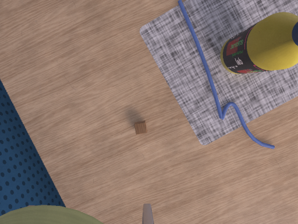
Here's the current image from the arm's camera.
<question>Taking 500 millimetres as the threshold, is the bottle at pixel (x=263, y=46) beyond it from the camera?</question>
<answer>Nope</answer>
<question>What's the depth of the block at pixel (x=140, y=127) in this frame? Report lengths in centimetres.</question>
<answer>About 39.9 centimetres</answer>
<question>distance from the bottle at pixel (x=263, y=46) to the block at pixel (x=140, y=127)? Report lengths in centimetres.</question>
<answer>About 23.1 centimetres</answer>
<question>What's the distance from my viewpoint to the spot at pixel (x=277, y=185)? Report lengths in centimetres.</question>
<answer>About 43.1 centimetres</answer>
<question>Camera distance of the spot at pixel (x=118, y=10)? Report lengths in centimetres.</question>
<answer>About 39.3 centimetres</answer>
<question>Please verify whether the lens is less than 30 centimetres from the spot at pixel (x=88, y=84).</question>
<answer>Nope</answer>
